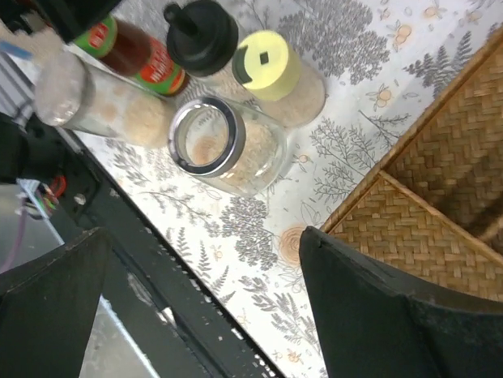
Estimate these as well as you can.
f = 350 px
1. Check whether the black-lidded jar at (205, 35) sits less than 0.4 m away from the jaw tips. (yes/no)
Yes.
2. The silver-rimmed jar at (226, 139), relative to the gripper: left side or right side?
Right.
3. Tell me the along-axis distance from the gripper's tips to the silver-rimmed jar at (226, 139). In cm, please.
Around 12.9 cm.
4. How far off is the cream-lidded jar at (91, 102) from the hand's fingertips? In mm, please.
Around 215 mm.
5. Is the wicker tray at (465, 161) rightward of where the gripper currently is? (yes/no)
Yes.
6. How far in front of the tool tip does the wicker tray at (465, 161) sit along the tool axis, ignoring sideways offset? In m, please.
Around 0.120 m.
